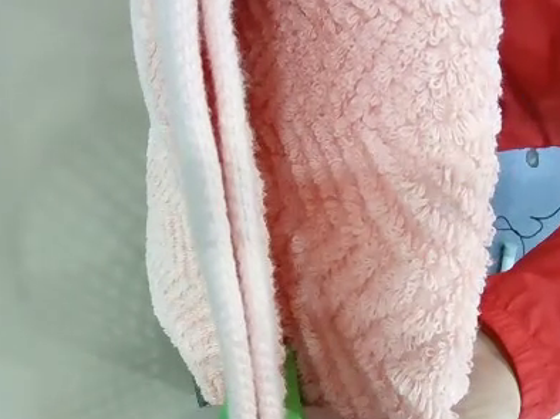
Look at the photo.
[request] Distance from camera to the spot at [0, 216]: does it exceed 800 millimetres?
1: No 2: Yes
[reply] 1
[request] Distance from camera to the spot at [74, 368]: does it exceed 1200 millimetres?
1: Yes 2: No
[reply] 2
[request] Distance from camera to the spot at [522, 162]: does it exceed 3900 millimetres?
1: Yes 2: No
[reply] 2
